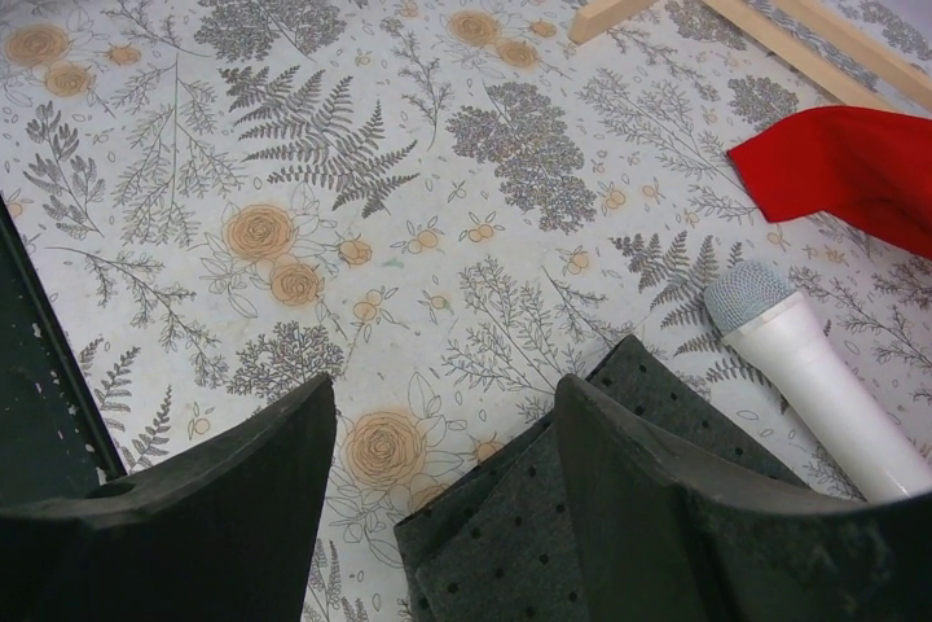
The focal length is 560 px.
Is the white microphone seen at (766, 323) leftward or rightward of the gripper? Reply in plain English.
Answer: Right, I think.
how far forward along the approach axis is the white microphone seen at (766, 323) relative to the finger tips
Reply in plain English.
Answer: 10 cm forward.
